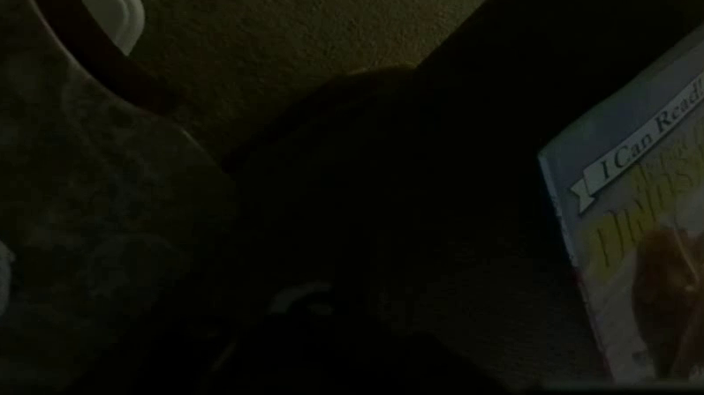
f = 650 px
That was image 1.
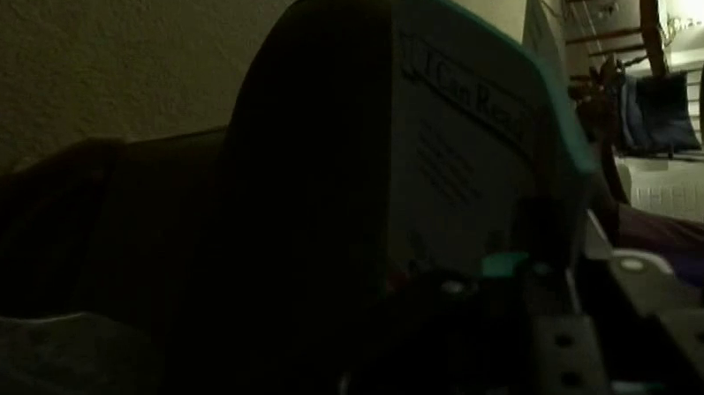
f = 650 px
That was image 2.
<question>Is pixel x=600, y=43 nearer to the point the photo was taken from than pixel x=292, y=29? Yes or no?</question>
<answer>No</answer>
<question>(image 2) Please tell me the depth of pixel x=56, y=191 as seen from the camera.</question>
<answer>86.7 cm</answer>
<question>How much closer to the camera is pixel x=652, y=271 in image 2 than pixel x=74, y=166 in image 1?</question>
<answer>21.1 cm</answer>
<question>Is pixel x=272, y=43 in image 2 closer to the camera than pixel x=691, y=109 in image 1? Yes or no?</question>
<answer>No</answer>
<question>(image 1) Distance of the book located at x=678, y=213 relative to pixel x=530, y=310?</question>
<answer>9.2 cm</answer>
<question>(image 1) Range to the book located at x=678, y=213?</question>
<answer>30.4 cm</answer>
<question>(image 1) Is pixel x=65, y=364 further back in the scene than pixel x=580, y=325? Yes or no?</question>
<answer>Yes</answer>
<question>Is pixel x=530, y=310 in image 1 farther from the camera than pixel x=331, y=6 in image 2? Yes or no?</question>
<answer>No</answer>
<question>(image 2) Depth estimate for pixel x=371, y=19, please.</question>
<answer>46.9 cm</answer>
